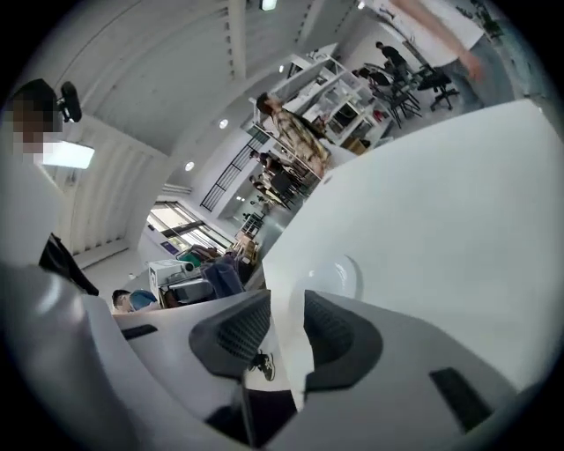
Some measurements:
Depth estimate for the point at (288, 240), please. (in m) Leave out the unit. 0.591
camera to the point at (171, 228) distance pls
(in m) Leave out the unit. 3.889
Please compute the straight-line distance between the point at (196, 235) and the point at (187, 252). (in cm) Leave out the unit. 253.3
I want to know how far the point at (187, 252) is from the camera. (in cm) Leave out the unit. 279.9
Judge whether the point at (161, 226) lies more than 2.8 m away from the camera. yes
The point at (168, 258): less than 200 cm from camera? no
